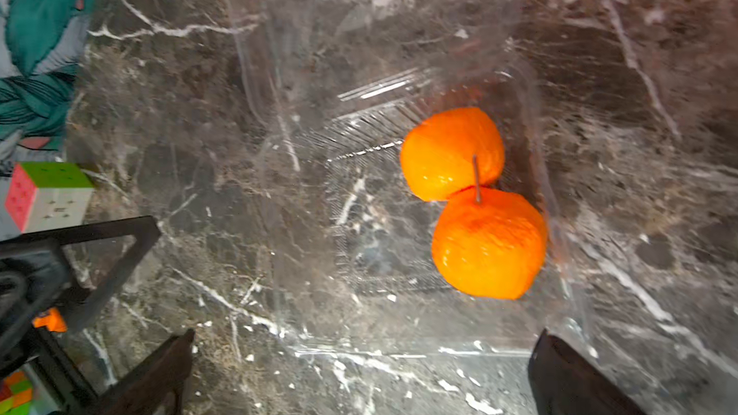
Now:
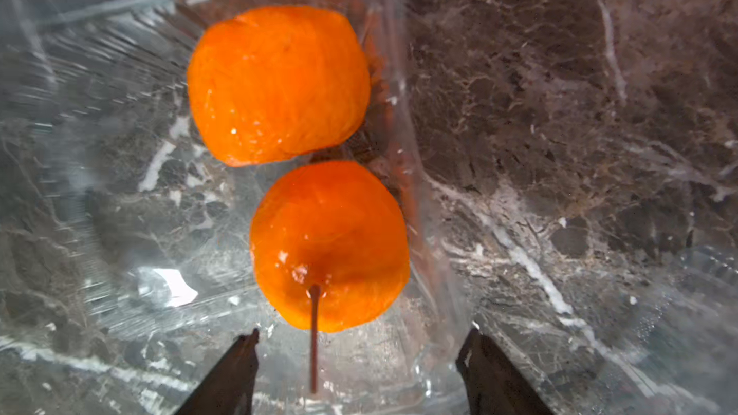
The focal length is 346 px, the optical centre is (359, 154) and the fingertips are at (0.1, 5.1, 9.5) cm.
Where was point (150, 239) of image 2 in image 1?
[341, 255]
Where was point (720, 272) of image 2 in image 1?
out of view
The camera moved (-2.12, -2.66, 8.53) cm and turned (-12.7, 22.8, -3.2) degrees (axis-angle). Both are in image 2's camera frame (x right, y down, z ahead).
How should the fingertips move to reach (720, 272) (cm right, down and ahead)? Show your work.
Same point in image 1: out of view, so can't triangulate
Depth by eye: about 14.9 cm
Right of the camera: about 15.6 cm
Down from the camera: about 4.7 cm
From the fingertips = (right, down, depth) - fingertips = (15.6, 4.7, 14.9) - (0.1, 5.1, 9.5) = (15.5, -0.4, 5.4) cm
Would the fingertips close on that exact spot? no
